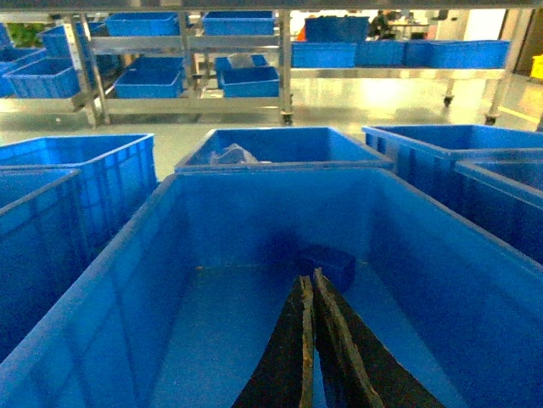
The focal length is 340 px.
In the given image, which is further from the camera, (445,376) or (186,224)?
(186,224)

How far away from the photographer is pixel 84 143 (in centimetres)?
93.1

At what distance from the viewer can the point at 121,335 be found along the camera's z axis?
25.8 cm

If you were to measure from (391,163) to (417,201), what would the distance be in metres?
0.164

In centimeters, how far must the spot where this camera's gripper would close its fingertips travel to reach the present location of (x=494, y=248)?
23.1

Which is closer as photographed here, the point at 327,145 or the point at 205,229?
the point at 205,229

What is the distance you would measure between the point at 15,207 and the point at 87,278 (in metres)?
0.228

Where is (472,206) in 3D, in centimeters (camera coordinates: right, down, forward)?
(28.4, -0.7, 50.1)

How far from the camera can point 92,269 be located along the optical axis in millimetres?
238

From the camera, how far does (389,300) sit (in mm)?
460

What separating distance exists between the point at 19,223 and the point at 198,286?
23.1cm

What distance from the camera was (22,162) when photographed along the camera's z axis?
0.840 meters

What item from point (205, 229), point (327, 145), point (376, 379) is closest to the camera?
point (376, 379)

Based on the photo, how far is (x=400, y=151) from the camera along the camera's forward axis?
28.63 inches

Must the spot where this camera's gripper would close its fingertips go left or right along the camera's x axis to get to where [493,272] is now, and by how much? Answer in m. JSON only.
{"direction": "right", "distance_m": 0.160}

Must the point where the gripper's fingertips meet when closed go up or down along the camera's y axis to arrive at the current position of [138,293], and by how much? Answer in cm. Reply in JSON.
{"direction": "down", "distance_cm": 5.0}

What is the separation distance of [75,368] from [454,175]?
54.4cm

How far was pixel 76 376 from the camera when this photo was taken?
0.635 feet

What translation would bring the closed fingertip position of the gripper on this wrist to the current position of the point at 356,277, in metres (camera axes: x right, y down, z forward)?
(0.107, 0.076, 0.410)

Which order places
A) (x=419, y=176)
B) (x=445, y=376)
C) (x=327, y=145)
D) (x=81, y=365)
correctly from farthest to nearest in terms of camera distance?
(x=327, y=145) > (x=419, y=176) > (x=445, y=376) > (x=81, y=365)

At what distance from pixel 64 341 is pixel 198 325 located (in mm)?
252

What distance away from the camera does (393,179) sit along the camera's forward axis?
456 millimetres

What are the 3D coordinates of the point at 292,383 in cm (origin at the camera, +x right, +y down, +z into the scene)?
(0.2, 3.2, 6.2)

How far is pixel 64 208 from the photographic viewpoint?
18.92 inches

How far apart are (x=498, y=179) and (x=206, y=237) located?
1.350 ft

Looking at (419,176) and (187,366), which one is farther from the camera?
(419,176)

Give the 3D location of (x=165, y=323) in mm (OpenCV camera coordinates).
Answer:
(-129, 127, 385)
